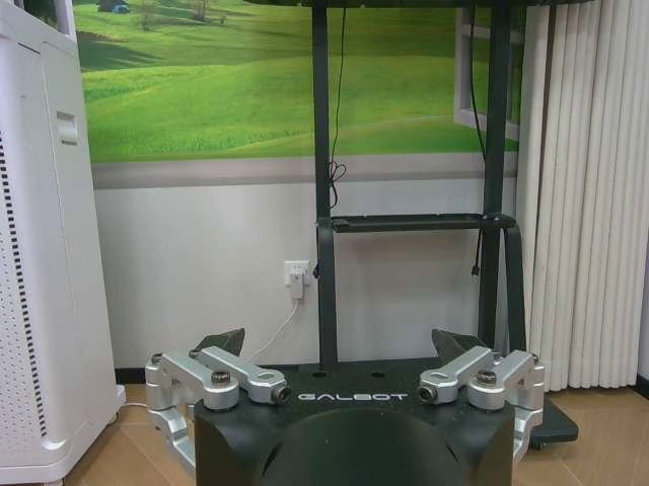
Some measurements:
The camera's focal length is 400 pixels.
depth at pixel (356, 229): 101 cm
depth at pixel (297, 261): 134 cm
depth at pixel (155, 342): 139 cm
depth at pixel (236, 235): 132 cm
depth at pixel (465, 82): 125 cm
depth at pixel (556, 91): 112 cm
